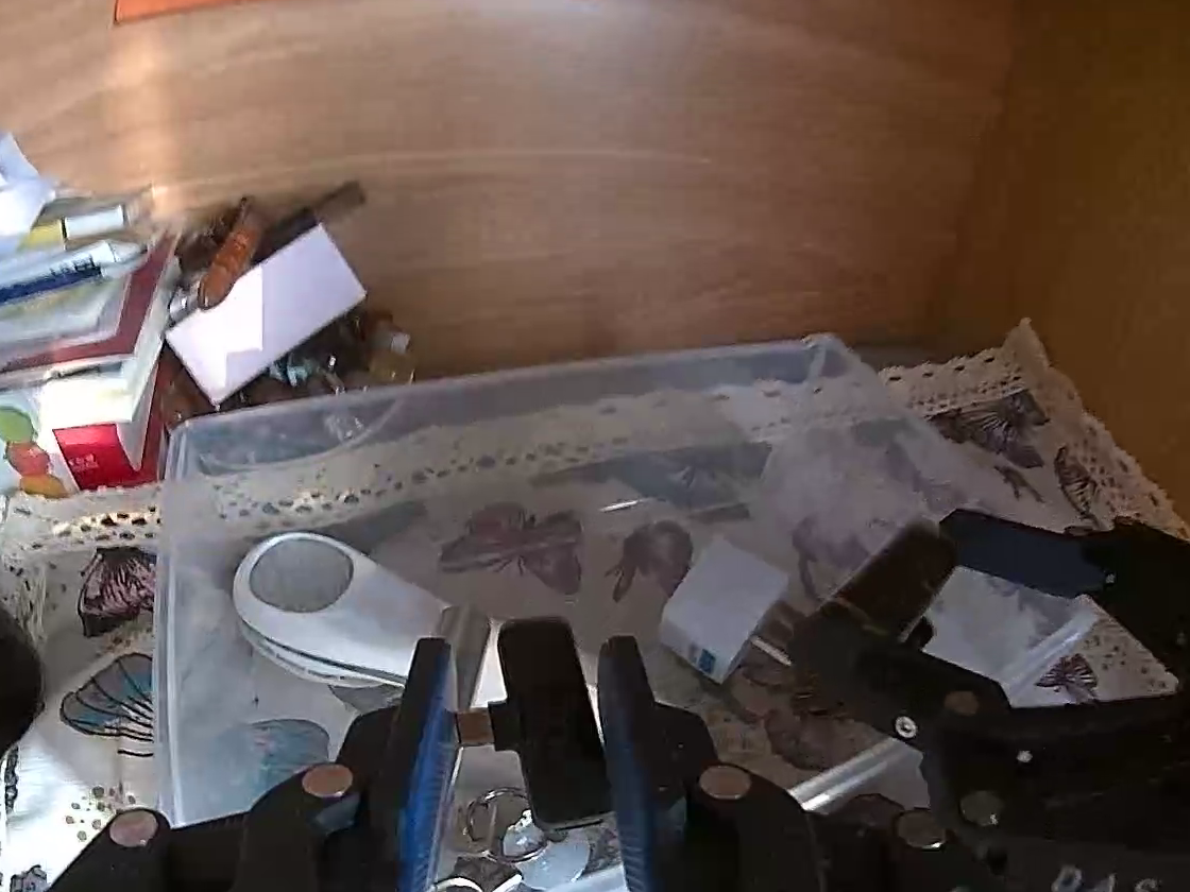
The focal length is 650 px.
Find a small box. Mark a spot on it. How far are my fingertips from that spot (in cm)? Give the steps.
Where the fingertips would meet: pixel (531, 665), depth ~ 13.1 cm
Small box: pixel (724, 605), depth ~ 19.7 cm
Ahead = object depth - fingertip depth = 19.7 - 13.1 = 6.6 cm
Right of the fingertips ~ 6.0 cm
Down from the fingertips ~ 0.0 cm
Straight-line distance = sqrt(ahead**2 + right**2 + down**2) = sqrt(6.6**2 + 6.0**2 + 0.0**2) = 8.9 cm
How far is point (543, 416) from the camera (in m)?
0.279
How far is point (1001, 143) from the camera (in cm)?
31.7
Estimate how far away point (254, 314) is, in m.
0.213
